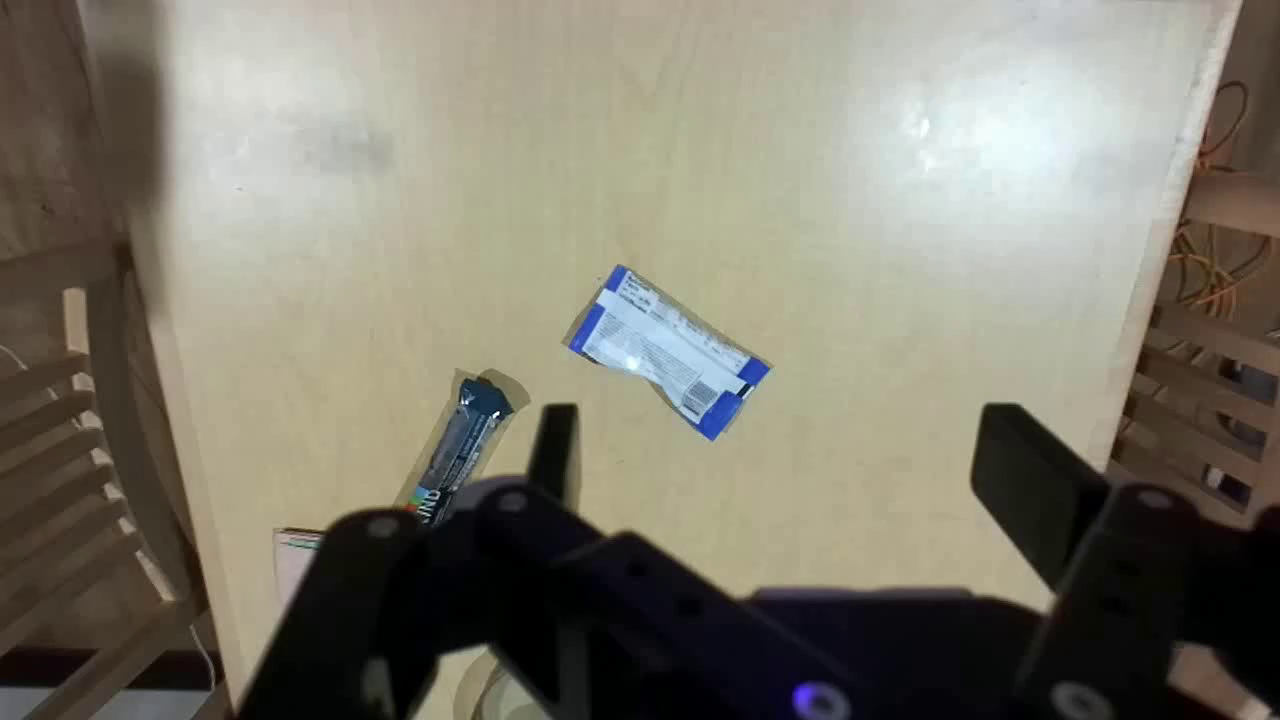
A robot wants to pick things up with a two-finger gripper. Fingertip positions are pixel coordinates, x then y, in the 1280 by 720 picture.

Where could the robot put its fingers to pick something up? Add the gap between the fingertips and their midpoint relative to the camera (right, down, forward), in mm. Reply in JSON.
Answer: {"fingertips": [[647, 386], [705, 309]], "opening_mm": 74, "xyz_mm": [24, -10, 548]}

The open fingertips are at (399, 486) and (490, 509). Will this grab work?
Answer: No

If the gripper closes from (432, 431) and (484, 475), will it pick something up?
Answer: Yes

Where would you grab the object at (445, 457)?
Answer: [[432, 426], [496, 453]]

